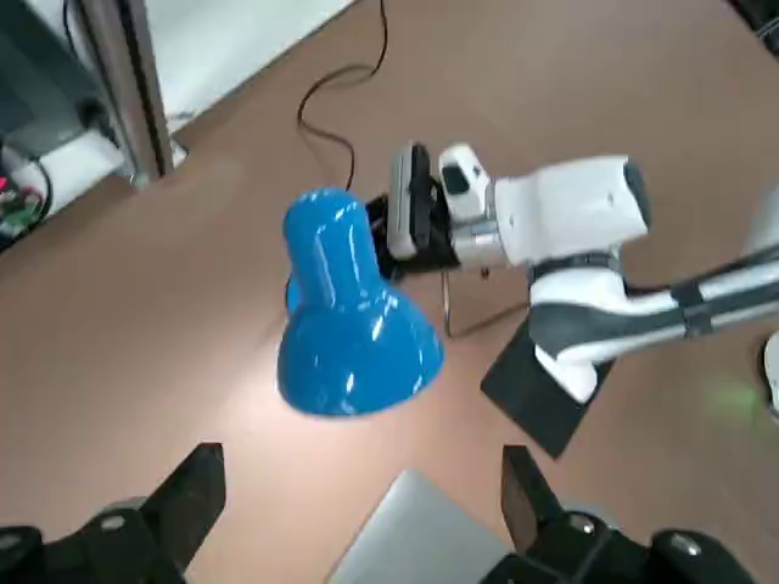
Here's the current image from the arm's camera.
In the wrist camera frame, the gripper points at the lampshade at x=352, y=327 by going up.
